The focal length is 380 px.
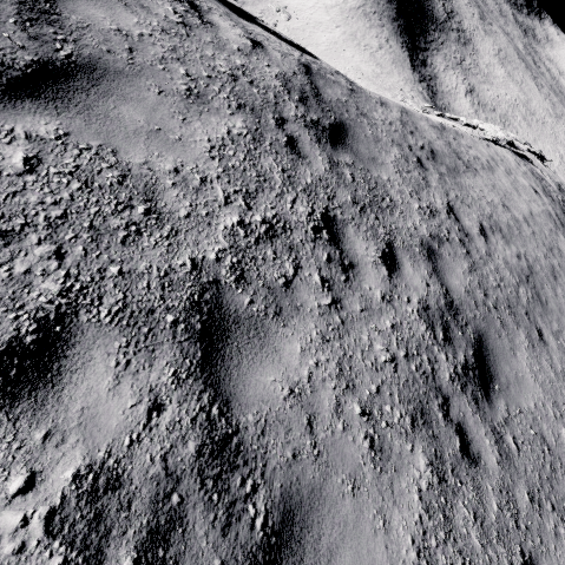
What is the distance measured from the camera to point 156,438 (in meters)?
2.37

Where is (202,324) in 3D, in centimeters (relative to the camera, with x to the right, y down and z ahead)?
(-60, 31, 290)

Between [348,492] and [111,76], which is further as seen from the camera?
[111,76]

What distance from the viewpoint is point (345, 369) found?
11.7 ft

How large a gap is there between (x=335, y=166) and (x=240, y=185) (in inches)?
79.6

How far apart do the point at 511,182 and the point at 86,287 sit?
577 inches

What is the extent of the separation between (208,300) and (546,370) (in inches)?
244

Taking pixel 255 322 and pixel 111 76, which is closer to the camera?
pixel 255 322

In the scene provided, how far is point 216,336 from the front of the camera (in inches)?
115

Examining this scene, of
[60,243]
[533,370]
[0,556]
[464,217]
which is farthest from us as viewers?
[464,217]

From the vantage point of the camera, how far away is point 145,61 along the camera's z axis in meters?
3.99

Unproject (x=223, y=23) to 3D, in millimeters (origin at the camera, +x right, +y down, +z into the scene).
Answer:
(-917, -4059, 5708)

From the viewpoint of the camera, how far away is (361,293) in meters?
4.29

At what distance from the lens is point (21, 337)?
2.20 m

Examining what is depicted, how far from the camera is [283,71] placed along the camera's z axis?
5.94 meters

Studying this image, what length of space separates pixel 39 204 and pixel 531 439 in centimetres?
604

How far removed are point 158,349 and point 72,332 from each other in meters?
0.53

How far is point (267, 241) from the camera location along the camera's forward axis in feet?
12.4

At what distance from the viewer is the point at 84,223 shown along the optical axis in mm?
2729

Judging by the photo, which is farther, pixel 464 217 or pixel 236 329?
pixel 464 217

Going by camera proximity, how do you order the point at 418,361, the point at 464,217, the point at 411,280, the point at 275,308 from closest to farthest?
the point at 275,308 → the point at 418,361 → the point at 411,280 → the point at 464,217

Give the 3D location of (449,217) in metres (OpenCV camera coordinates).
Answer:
(3.25, -1.27, 7.15)

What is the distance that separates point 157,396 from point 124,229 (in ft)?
4.18
